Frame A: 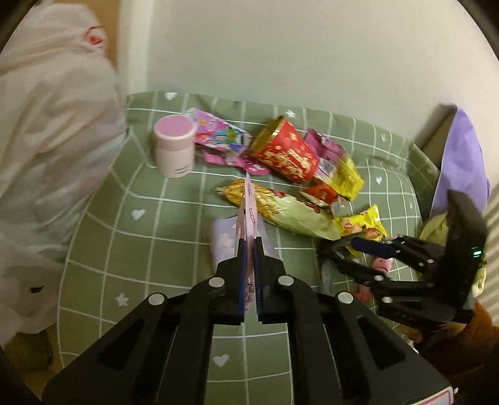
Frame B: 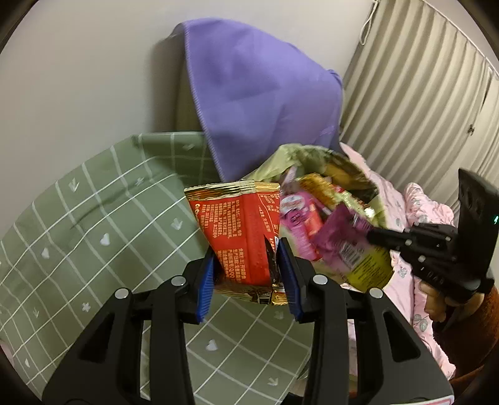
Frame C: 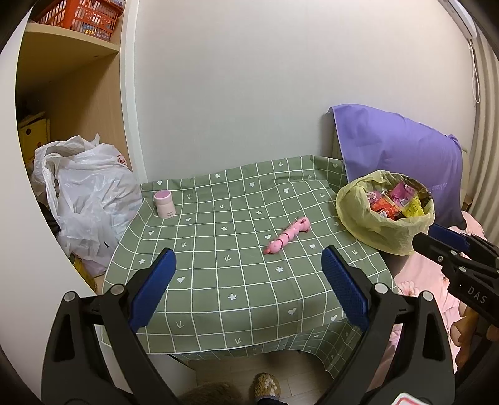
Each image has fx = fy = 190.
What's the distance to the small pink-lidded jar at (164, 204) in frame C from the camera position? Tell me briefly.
Depth: 474 mm.

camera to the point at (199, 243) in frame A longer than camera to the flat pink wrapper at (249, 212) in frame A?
yep

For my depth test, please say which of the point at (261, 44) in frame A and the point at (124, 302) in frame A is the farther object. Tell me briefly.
the point at (261, 44) in frame A

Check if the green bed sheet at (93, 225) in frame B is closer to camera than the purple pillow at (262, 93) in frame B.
yep

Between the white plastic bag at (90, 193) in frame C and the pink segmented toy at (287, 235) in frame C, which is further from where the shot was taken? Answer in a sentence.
That would be the pink segmented toy.

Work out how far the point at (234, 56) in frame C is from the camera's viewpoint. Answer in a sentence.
Its depth is about 403 mm.

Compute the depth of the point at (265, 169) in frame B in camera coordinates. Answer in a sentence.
Its depth is about 246 mm.

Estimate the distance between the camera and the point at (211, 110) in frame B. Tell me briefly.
About 242 mm.

